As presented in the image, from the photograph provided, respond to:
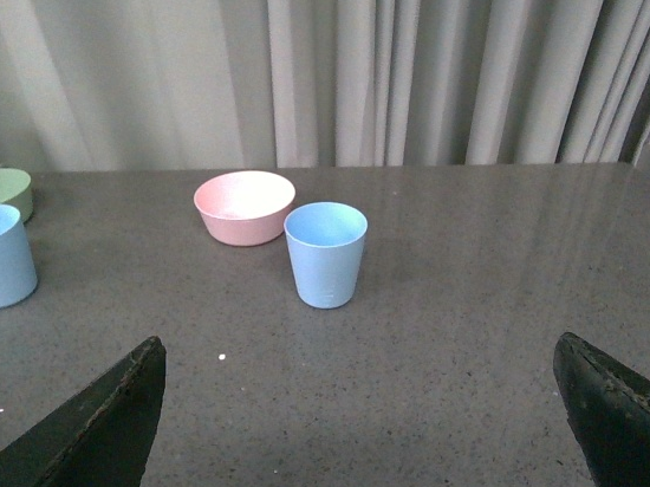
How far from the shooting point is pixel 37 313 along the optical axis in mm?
448

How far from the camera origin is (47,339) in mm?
420

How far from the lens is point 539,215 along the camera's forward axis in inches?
23.86

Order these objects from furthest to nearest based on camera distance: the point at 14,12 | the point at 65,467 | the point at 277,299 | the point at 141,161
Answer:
the point at 141,161 → the point at 14,12 → the point at 277,299 → the point at 65,467

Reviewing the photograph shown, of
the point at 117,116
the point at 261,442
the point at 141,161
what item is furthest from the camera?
the point at 141,161

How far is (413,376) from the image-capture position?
0.388 meters

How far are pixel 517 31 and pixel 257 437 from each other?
1.943 ft

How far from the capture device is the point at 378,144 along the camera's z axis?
28.17 inches

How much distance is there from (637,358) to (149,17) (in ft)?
2.196

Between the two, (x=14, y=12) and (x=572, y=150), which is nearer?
(x=14, y=12)

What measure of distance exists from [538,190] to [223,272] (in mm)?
450

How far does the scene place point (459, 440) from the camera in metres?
0.340

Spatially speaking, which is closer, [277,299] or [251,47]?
[277,299]

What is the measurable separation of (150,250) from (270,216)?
14.5 centimetres

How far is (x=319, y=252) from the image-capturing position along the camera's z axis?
1.333ft

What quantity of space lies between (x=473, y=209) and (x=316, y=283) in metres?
0.285

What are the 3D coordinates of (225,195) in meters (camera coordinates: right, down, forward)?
(-0.127, -0.061, 0.600)

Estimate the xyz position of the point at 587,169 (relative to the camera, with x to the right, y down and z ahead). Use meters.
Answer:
(0.404, -0.114, 0.722)

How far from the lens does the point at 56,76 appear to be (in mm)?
637

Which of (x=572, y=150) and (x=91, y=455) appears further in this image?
(x=572, y=150)

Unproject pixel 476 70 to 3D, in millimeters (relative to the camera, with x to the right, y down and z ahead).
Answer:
(221, -252, 683)

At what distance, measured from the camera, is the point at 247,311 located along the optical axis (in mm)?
453

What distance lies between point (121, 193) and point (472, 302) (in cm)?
48.5
